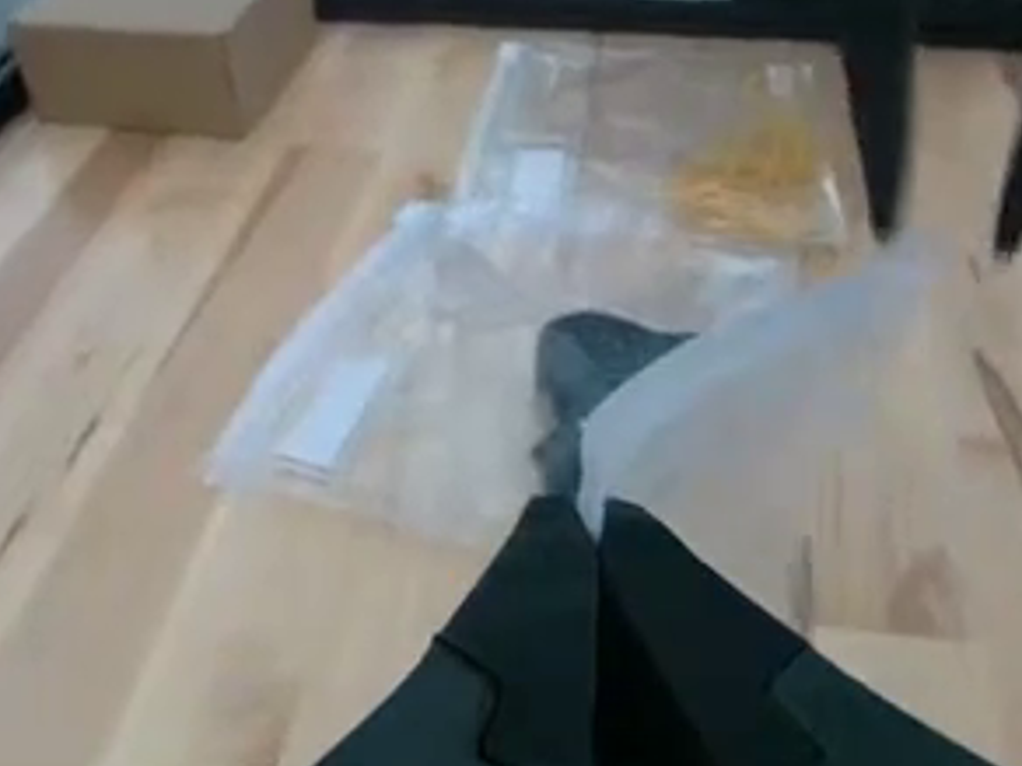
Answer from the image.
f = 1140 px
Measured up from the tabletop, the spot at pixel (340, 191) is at 0.0 cm.
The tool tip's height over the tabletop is 17.3 cm.
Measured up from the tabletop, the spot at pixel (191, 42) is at 4.4 cm.
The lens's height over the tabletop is 26.0 cm.
